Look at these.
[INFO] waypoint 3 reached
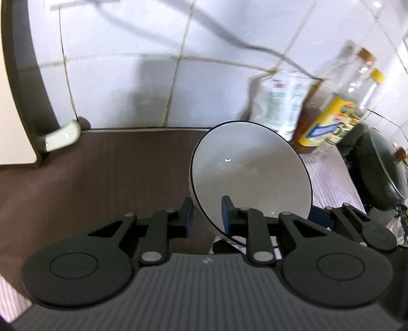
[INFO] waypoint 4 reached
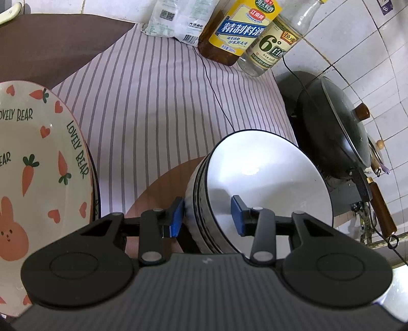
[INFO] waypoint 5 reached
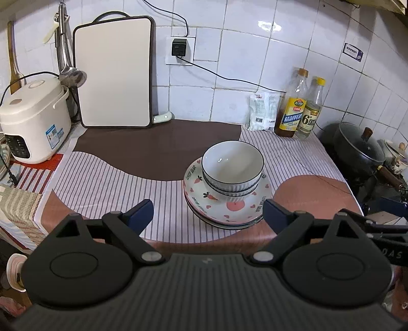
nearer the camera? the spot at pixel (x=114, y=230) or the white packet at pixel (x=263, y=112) The spot at pixel (x=114, y=230).
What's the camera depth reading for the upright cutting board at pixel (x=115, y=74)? Approximately 51.5 centimeters.
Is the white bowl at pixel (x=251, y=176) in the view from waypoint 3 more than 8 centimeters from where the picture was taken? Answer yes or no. Yes.
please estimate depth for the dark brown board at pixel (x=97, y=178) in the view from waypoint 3 Approximately 23.5 centimeters.
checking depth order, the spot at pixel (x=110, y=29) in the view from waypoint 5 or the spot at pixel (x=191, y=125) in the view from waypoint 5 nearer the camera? The spot at pixel (x=110, y=29) in the view from waypoint 5.
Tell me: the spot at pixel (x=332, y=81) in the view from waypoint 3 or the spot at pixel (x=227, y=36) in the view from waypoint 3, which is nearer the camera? The spot at pixel (x=227, y=36) in the view from waypoint 3.
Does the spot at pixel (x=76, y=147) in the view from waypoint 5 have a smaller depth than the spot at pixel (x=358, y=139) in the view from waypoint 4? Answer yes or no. No.
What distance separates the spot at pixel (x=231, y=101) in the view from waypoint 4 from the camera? Approximately 30.8 centimeters.
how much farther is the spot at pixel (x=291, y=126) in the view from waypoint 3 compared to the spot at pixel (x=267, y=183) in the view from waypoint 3 Approximately 14.5 centimeters.
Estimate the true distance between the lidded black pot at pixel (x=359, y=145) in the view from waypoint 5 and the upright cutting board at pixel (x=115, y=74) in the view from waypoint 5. Approximately 88.6 centimeters.
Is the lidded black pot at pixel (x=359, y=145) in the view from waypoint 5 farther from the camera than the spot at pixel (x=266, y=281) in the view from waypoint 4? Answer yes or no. Yes.
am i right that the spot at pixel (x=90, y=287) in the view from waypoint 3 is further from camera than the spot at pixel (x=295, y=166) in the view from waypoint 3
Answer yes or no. No.
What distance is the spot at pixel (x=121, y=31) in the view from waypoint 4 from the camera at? Approximately 25.2 centimeters.
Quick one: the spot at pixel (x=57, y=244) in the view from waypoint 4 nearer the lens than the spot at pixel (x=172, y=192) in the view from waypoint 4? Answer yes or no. Yes.
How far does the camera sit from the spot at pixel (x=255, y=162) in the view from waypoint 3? Approximately 19.5 centimeters.
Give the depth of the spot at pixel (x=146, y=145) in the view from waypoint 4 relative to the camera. Approximately 20.1 centimeters.
